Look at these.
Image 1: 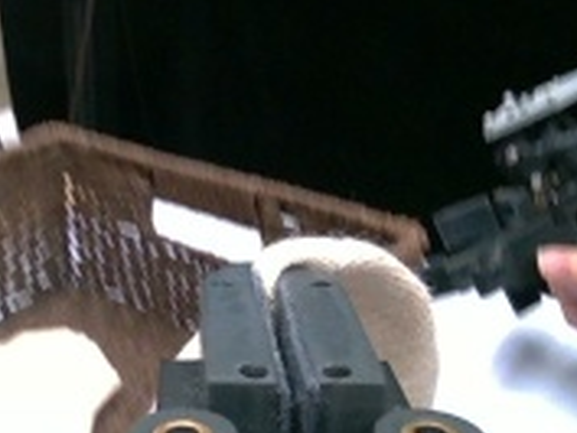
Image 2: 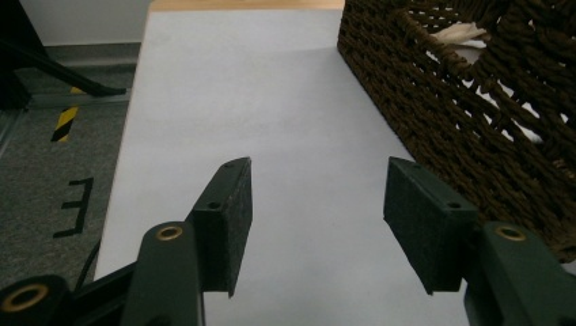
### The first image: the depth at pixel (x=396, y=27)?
Pixel (x=396, y=27) has a depth from the camera of 135 cm.

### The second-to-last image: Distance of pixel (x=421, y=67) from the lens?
Measured from the camera, pixel (x=421, y=67) is 135 cm away.

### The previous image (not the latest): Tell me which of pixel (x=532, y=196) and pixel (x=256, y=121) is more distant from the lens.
Of pixel (x=532, y=196) and pixel (x=256, y=121), the one sitting further away is pixel (x=256, y=121).

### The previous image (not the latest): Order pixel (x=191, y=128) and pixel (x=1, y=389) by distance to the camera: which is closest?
Of pixel (x=1, y=389) and pixel (x=191, y=128), the one nearer the lens is pixel (x=1, y=389).

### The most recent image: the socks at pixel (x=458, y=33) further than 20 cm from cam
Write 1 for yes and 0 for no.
1

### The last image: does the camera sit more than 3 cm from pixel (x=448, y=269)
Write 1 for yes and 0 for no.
1

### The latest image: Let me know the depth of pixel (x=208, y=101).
The estimated depth of pixel (x=208, y=101) from the camera is 25 cm.

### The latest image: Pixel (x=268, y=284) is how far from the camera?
Seen from the camera, pixel (x=268, y=284) lies at a depth of 15 cm.

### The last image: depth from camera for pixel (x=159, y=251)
The distance between the lens and pixel (x=159, y=251) is 6 cm.

